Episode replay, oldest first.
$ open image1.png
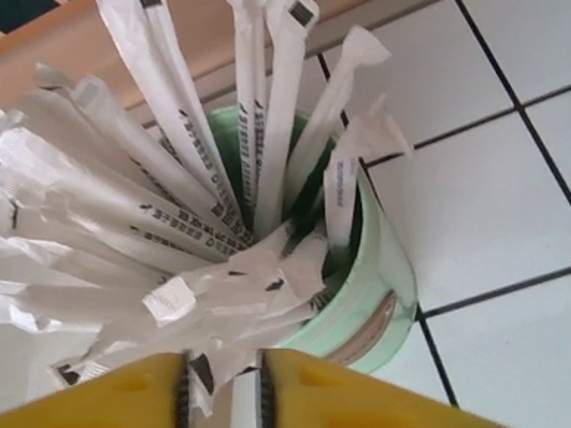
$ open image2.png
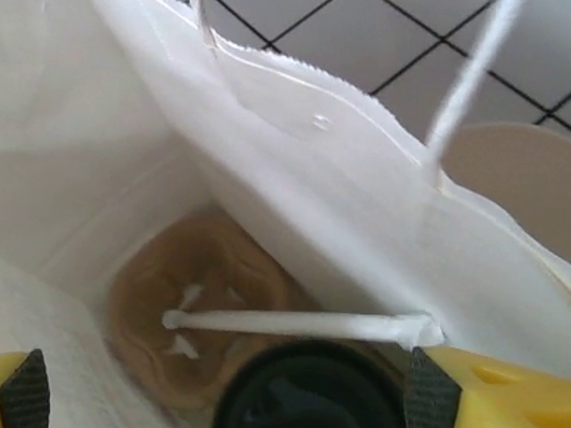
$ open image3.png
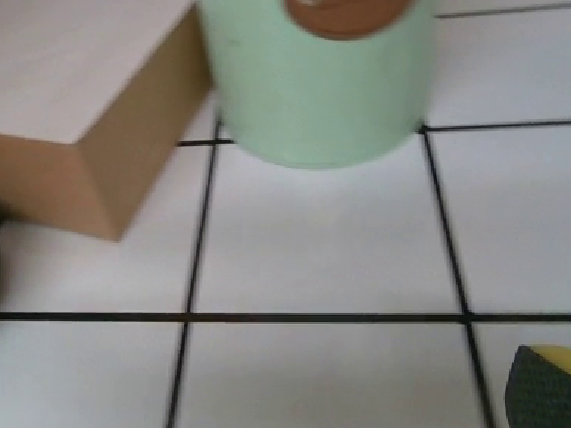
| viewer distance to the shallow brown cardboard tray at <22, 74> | 29.4 centimetres |
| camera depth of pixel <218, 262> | 23.7 centimetres |
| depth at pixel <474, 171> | 26.0 centimetres |
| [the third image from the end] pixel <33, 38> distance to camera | 38.1 centimetres |
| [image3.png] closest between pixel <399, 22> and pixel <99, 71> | pixel <399, 22> |
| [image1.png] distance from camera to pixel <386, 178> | 38.0 centimetres |
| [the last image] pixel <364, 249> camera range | 23.7 centimetres |
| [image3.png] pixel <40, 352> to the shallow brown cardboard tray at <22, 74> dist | 15.8 centimetres |
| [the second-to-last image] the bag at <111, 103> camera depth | 24.6 centimetres |
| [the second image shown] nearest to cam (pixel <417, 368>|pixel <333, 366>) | pixel <417, 368> |
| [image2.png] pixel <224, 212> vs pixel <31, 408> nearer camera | pixel <31, 408> |
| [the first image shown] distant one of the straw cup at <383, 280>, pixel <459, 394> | pixel <459, 394> |
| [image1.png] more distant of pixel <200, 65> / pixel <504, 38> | pixel <200, 65> |
